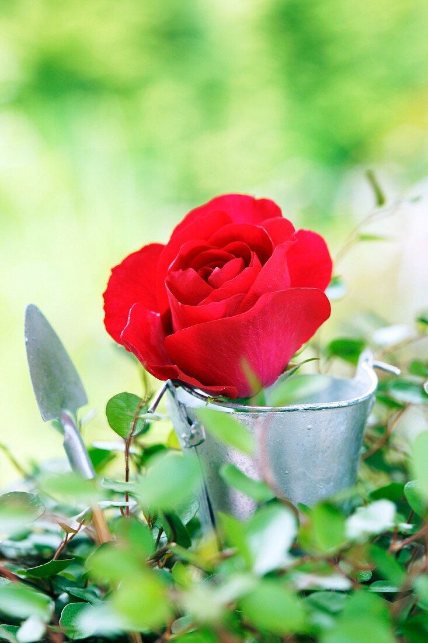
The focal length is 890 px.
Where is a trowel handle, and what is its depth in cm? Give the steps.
Location: (83, 470)
Edges: (64, 411), (107, 542)
Apparent size = √((107 − 64)² + (542 − 411)²) = 138 px
Real size ≈ 5.4 cm
Distance from the camera = focal length × real size ÷ apparent size = 890 × 5.4 ÷ 138 = 34.8 cm
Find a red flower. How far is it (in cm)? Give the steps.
Location: (222, 296)
Edges: (114, 336), (327, 256)
Apparent size = √((327 − 114)² + (336 − 256)²) = 228 px
Real size ≈ 8.6 cm
Distance from the camera = focal length × real size ÷ apparent size = 890 × 8.6 ÷ 228 = 33.6 cm
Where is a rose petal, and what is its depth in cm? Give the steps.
Location: (250, 339)
Edges: (180, 367), (329, 307)
Apparent size = √((329 − 180)² + (367 − 307)²) = 161 px
Real size ≈ 5.9 cm
Distance from the camera = focal length × real size ÷ apparent size = 890 × 5.9 ÷ 161 = 32.6 cm
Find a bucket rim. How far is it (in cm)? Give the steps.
Location: (237, 407)
Edges: (180, 387), (376, 384)
Apparent size = √((376 − 180)² + (387 − 384)²) = 196 px
Real size ≈ 7.4 cm
Distance from the camera = focal length × real size ÷ apparent size = 890 × 7.4 ÷ 196 = 33.6 cm
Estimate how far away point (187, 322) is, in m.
0.330
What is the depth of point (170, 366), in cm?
33.2
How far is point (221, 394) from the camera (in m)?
0.337
